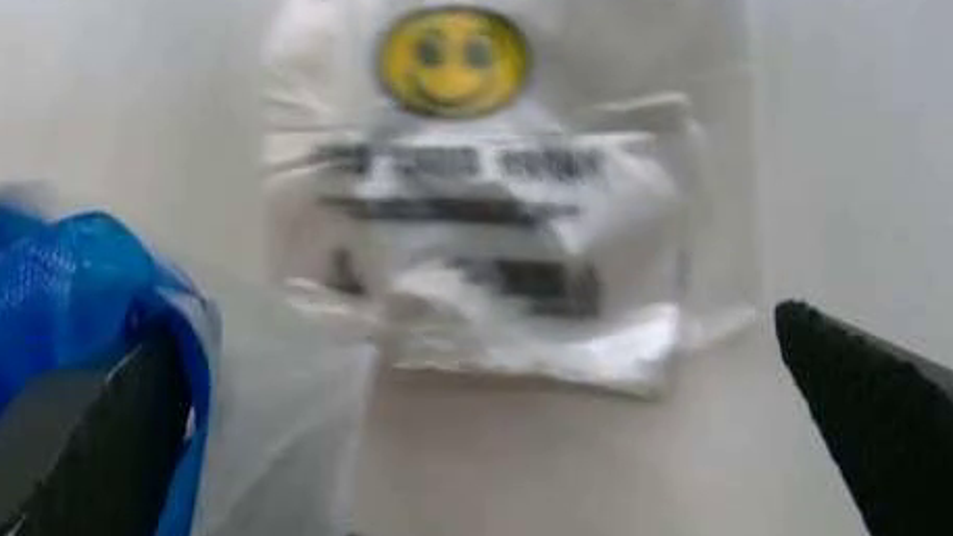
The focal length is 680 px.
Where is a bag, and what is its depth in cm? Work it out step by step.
Pixel: (505, 92)
Edge pixels: (265, 98), (747, 98)
Apparent size = 747 - 265 = 482 px
Real size: about 34.7 cm
Depth = focal length * real size / apparent size = 680 * 34.7 / 482 = 49.0 cm
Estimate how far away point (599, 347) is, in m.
0.479
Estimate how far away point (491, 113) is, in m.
0.489
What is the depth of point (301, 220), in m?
0.537
